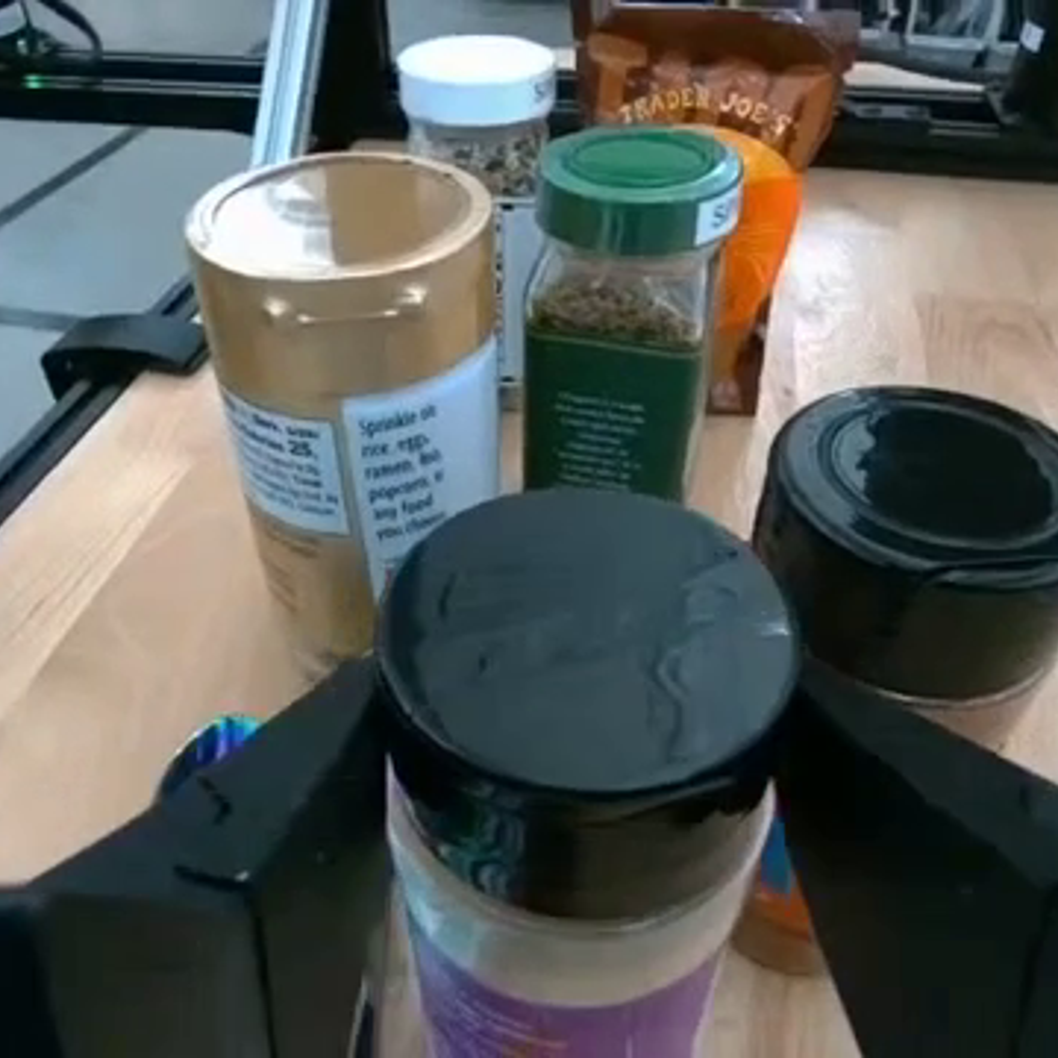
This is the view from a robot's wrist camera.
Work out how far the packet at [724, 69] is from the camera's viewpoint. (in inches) 10.1 in from the camera.
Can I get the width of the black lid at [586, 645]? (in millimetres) Just about 38 mm.
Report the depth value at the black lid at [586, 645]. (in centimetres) Roughly 9.6 cm.
